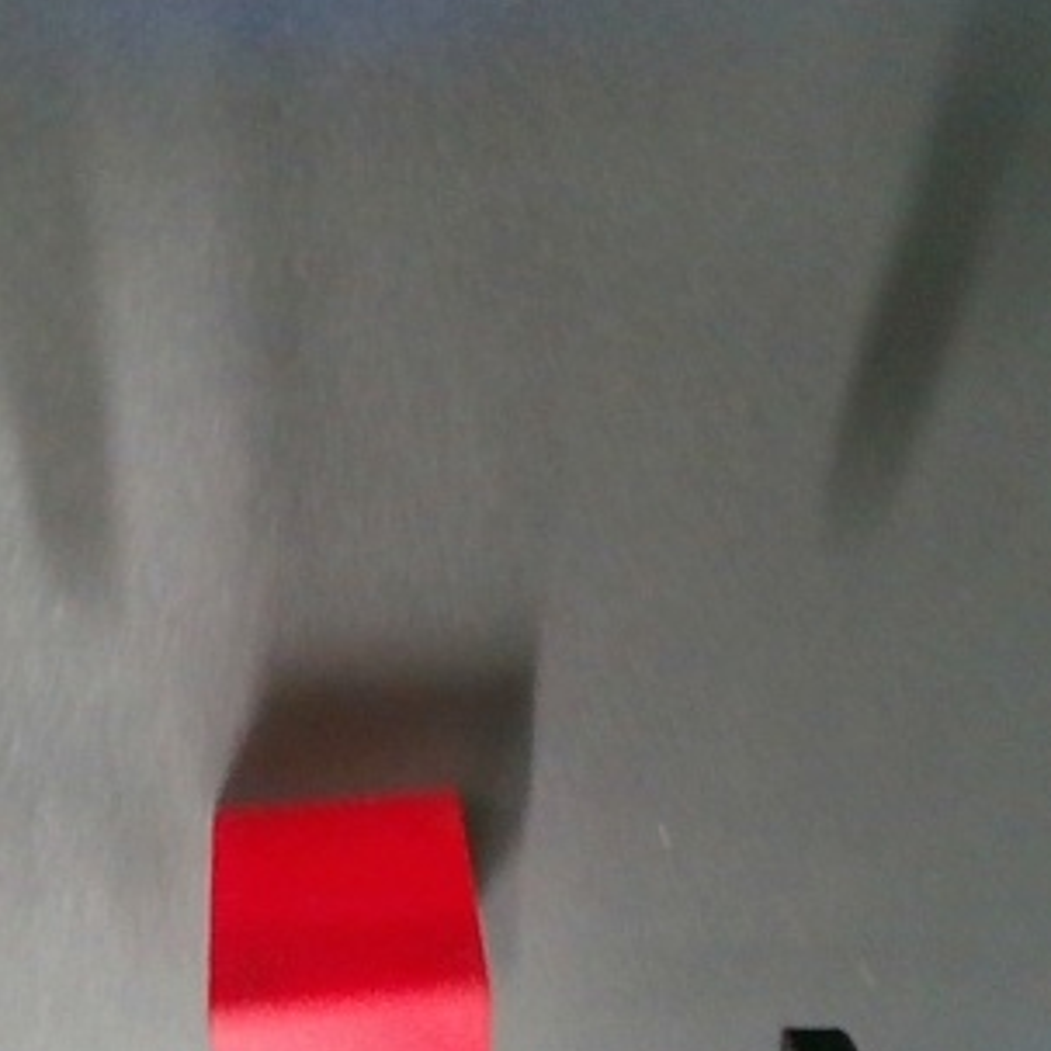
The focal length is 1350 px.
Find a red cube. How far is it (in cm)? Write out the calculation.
Location: (348, 997)
Opposite edges: (211, 992), (487, 971)
Size in the image = sqrt((487 - 211)**2 + (992 - 971)**2) = 277 px
Physical size ~ 3.3 cm
Depth = focal length * physical size / size in the image = 1350 * 3.3 / 277 = 16.1 cm
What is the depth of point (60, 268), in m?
0.137
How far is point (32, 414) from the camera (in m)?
0.147
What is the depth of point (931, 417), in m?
0.161
